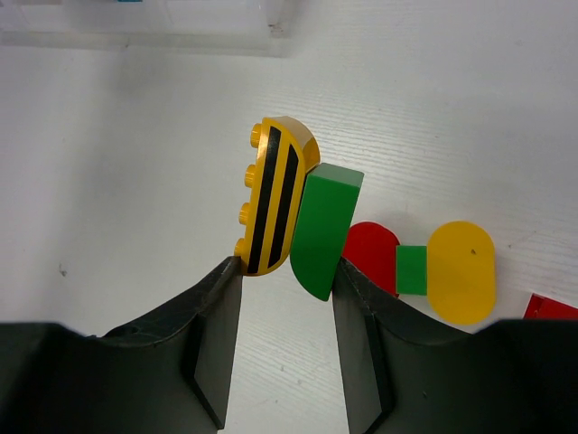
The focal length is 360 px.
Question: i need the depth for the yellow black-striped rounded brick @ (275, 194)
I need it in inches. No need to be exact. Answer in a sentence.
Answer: Seen from the camera, the yellow black-striped rounded brick @ (275, 194) lies at a depth of 5 in.

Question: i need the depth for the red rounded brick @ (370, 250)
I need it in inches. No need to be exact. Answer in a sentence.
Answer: Seen from the camera, the red rounded brick @ (370, 250) lies at a depth of 9 in.

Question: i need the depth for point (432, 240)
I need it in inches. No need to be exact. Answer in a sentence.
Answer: Seen from the camera, point (432, 240) lies at a depth of 9 in.

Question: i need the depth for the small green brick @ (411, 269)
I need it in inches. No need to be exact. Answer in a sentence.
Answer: Seen from the camera, the small green brick @ (411, 269) lies at a depth of 9 in.

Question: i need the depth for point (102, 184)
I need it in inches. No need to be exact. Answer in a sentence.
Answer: Seen from the camera, point (102, 184) lies at a depth of 16 in.

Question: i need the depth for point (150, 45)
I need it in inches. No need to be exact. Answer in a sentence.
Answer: Seen from the camera, point (150, 45) lies at a depth of 15 in.

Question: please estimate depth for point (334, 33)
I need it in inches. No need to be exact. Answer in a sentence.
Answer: The camera is separated from point (334, 33) by 12 in.

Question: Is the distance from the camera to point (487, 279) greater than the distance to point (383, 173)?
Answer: No.

